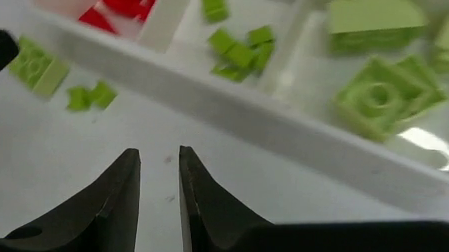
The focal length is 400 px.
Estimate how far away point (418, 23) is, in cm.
20.5
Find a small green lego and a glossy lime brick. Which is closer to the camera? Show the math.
Small green lego: at (36, 67), depth ≈ 31.9 cm
Glossy lime brick: at (372, 104), depth ≈ 19.2 cm
Compare the depths: 19.2 < 31.9
Closer to the camera: glossy lime brick
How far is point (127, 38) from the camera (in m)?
0.31
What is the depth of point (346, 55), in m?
0.24
